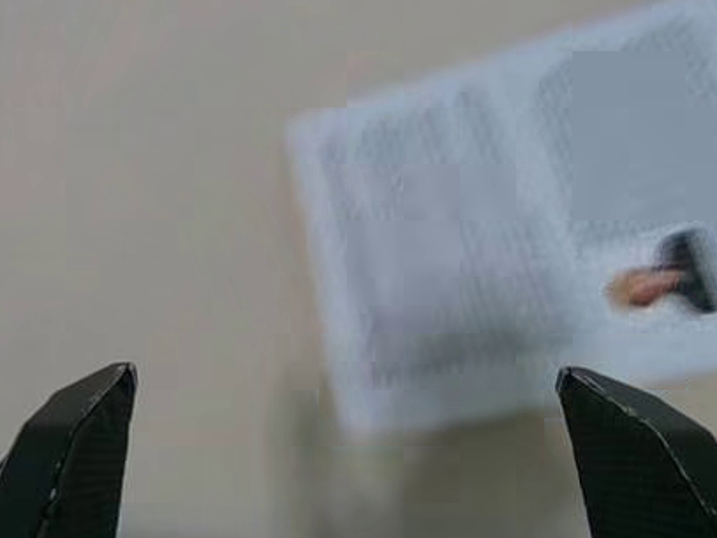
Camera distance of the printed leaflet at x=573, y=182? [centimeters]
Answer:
About 28.0 centimeters.
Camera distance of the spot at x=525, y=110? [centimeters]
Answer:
About 29.2 centimeters.
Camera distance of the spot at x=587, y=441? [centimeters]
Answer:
About 10.6 centimeters.
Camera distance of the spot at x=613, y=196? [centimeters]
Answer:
About 27.6 centimeters.
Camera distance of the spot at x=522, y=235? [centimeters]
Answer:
About 27.7 centimeters.
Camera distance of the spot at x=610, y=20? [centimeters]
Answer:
About 29.5 centimeters.
